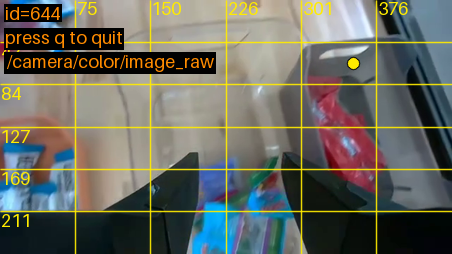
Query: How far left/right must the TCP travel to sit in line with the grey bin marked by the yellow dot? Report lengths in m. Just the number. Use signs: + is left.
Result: -0.152
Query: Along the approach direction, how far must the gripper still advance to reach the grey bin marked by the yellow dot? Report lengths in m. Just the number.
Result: 0.203
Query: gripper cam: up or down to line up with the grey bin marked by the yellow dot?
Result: up
